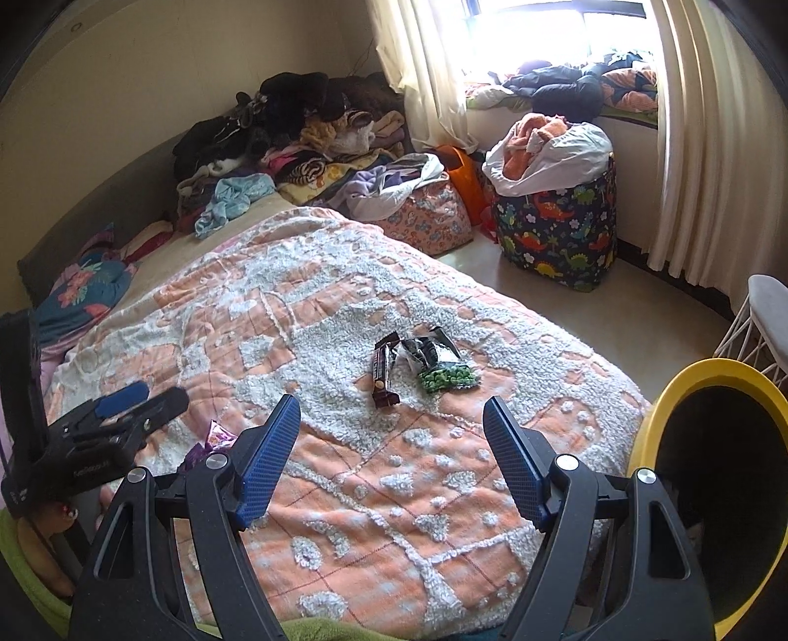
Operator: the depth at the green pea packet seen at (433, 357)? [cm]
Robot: 26.4 centimeters
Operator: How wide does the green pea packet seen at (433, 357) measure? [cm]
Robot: 4.3 centimeters
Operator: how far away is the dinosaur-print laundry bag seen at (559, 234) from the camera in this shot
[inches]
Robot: 35.7 inches
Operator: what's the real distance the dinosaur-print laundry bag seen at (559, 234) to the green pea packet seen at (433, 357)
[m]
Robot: 0.910 meters
